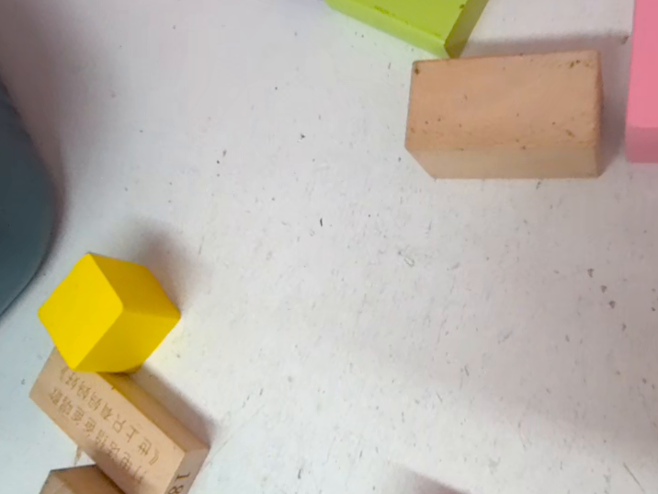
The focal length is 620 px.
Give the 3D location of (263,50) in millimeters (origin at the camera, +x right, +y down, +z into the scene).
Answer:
(-26, -80, 272)

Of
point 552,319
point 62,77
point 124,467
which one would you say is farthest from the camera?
point 62,77

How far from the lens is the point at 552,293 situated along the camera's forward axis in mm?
197

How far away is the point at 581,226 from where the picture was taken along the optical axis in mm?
196

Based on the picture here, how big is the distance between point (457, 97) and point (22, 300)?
0.719ft

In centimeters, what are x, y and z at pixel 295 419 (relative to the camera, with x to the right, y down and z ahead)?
(-1.0, 5.8, 23.2)

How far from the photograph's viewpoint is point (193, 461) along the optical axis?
0.24m

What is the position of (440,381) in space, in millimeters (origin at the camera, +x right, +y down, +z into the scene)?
(39, 43, 209)

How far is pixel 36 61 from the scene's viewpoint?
0.33 meters

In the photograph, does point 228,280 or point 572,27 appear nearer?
point 572,27

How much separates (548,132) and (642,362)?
0.07 m

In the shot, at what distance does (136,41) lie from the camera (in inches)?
12.05

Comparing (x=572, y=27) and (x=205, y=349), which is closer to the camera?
(x=572, y=27)

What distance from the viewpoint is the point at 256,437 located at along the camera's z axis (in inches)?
9.36

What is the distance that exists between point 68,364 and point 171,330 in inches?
1.47

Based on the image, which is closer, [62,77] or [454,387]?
[454,387]

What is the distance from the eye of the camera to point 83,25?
1.066ft

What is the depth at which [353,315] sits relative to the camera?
229 millimetres

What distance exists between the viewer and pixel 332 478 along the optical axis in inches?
8.69

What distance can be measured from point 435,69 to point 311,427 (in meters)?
0.12

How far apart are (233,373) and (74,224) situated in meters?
0.11

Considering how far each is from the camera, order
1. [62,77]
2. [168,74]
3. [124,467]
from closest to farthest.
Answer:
[124,467], [168,74], [62,77]
